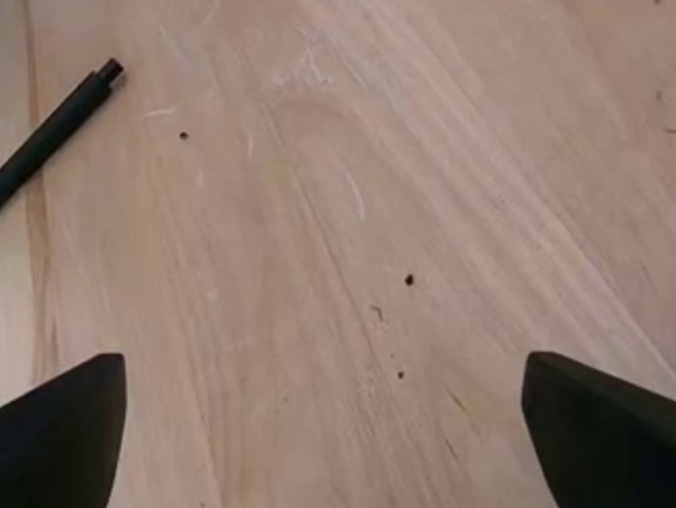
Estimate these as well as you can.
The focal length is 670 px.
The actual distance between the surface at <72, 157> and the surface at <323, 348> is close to 6 in.
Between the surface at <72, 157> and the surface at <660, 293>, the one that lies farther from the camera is the surface at <72, 157>.
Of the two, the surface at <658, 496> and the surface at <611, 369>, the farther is the surface at <611, 369>.
